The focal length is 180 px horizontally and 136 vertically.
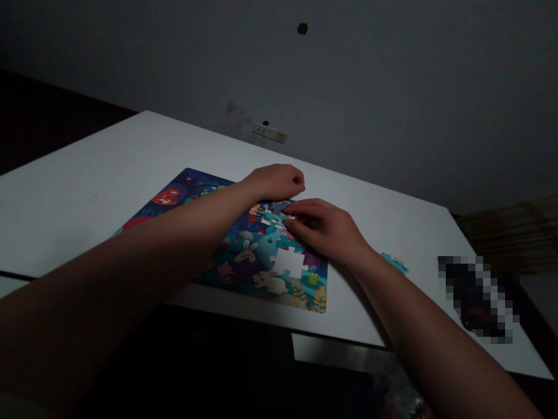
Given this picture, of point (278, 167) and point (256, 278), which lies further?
point (278, 167)

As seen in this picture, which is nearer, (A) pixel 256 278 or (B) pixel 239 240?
(A) pixel 256 278

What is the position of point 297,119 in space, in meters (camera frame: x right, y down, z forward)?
(0.118, -0.766, 1.163)

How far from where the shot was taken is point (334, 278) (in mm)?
293

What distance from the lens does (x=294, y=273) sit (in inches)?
10.79

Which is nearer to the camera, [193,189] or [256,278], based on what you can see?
[256,278]

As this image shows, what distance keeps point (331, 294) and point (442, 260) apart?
358 millimetres

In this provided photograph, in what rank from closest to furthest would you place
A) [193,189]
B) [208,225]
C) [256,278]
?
[208,225] → [256,278] → [193,189]

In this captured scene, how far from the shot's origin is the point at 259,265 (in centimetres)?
26.2

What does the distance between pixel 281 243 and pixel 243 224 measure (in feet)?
0.248

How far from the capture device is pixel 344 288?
0.946 ft

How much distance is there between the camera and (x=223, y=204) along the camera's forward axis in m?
0.230

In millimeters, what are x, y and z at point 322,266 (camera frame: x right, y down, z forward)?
(68, 121, 297)

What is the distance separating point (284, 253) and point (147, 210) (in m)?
0.225

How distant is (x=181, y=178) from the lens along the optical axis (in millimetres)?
308

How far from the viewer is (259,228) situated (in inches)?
11.78

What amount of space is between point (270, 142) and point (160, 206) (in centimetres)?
120.5

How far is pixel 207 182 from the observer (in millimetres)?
323

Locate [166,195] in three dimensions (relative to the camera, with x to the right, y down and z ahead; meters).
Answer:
(-0.183, -0.030, 0.276)

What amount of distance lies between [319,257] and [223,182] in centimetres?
24.8

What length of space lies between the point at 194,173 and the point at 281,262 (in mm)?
261

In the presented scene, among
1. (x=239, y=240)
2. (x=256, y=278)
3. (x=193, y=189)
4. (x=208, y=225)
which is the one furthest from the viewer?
(x=193, y=189)

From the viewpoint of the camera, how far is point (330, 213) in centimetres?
26.6
